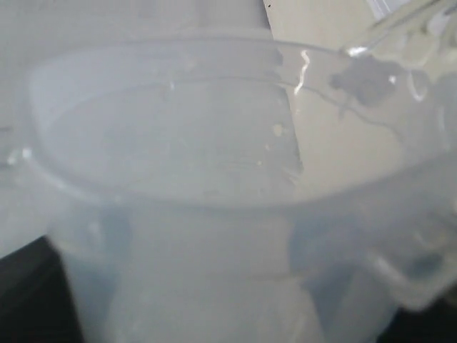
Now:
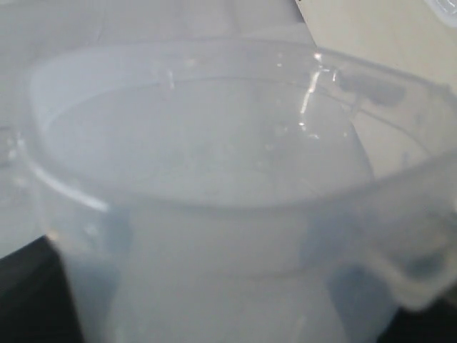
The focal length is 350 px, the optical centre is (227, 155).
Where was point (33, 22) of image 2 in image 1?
out of view
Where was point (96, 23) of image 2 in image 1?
out of view
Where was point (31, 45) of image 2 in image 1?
out of view
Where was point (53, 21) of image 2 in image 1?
out of view
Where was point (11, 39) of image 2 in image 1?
out of view
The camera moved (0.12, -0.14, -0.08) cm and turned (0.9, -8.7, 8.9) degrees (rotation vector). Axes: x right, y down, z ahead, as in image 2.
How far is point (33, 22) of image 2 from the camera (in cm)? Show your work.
In image 1: out of view, so can't triangulate
Depth: about 68.4 cm
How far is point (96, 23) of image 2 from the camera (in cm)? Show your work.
In image 1: out of view, so can't triangulate
Depth: about 67.1 cm
